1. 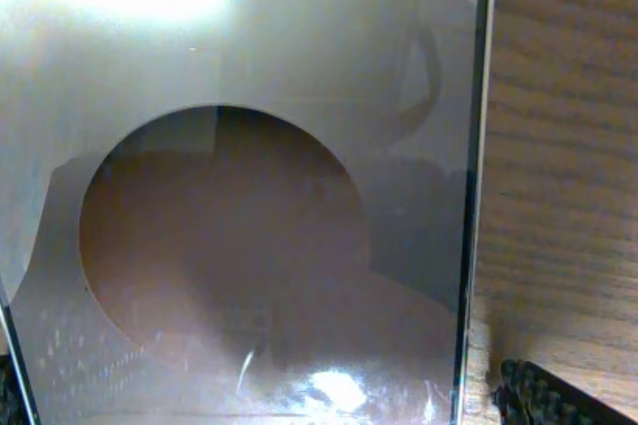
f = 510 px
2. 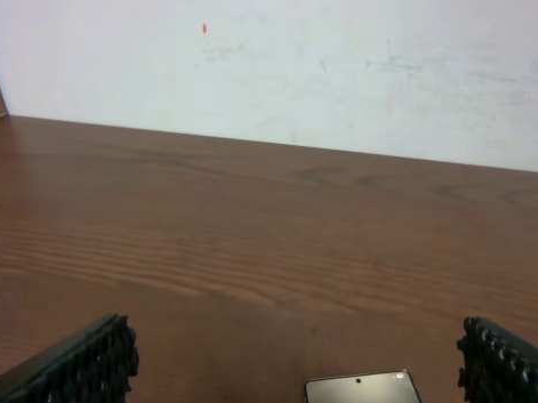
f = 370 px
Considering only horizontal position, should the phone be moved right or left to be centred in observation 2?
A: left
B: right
A
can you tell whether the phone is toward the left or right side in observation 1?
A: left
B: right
A
